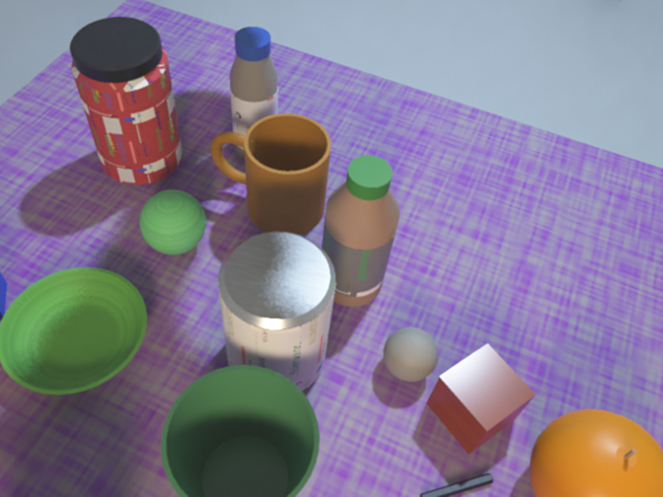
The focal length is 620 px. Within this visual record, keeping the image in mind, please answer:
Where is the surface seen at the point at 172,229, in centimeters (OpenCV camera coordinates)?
(-12.6, -1.5, 48.2)

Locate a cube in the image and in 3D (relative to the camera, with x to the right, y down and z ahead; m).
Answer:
(478, 397), at (0.098, 0.099, 0.416)

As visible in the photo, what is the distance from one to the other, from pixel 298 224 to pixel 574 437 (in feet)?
0.88

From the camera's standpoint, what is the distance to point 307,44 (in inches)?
70.84

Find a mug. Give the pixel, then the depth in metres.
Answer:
(275,188), 0.493 metres

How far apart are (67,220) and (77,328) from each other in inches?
4.53

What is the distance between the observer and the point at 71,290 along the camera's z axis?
480mm

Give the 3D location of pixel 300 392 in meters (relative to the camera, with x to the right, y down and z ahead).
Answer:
(-0.019, 0.087, 0.370)

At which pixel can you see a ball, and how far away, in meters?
(410, 354), 0.440 meters

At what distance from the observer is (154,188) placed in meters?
0.56

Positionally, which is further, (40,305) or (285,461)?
(40,305)

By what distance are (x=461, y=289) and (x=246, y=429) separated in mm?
214

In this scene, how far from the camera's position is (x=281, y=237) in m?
0.40

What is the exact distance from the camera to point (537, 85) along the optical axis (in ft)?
5.77

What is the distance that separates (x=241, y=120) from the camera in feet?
1.82

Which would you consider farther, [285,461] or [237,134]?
[237,134]

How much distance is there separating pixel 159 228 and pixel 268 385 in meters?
0.17

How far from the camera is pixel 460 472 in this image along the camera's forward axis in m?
0.43

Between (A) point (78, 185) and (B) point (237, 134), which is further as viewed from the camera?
(A) point (78, 185)

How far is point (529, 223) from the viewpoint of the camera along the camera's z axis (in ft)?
1.88
